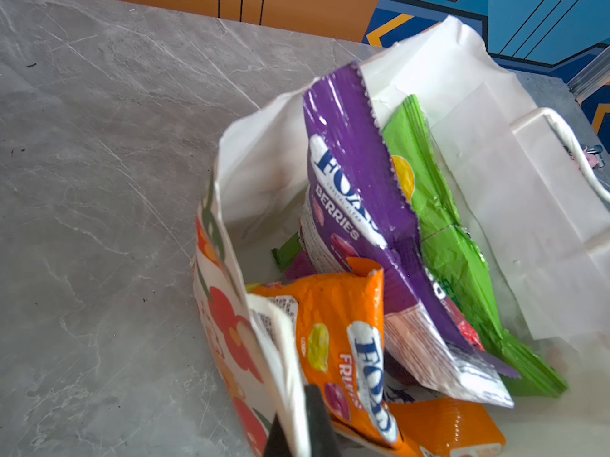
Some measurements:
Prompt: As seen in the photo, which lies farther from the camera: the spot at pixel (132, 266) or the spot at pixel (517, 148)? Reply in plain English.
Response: The spot at pixel (132, 266) lies farther out.

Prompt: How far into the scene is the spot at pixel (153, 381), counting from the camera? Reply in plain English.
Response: It's 291 millimeters away.

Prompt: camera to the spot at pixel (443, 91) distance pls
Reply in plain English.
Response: Depth: 180 millimeters.

